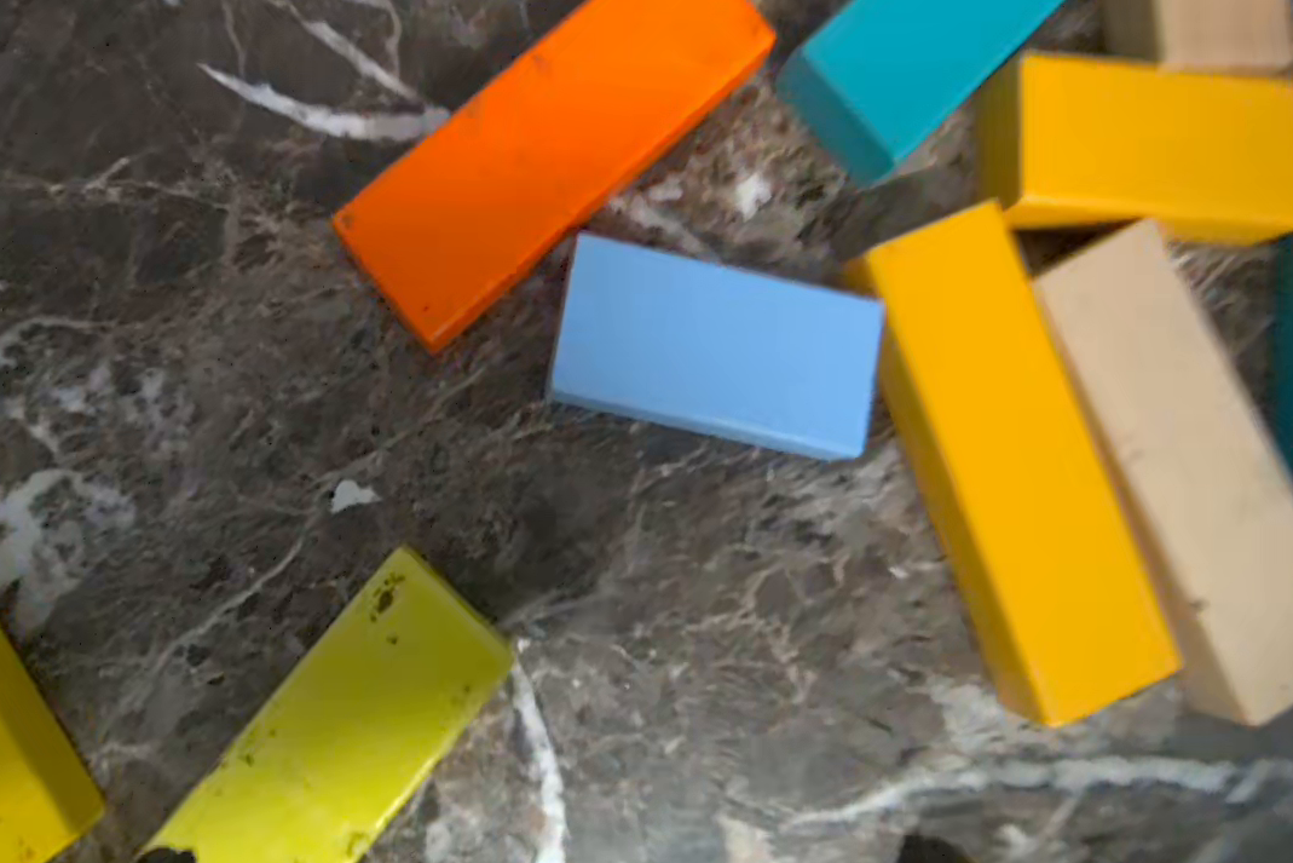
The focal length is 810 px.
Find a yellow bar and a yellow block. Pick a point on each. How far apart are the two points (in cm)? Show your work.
Yellow bar: pixel (309, 783), depth ~ 14.0 cm
Yellow block: pixel (1003, 455), depth ~ 15.4 cm
Offset across the image ~ 13.8 cm
Depth offset = 15.4 - 14.0 = 1.4 cm
Total distance = sqrt(offset across the image**2 + depth offset**2) = sqrt(13.8**2 + 1.4**2) = 13.9 cm
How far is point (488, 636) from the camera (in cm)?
14.5
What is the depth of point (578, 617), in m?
0.160
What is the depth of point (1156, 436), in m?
0.157
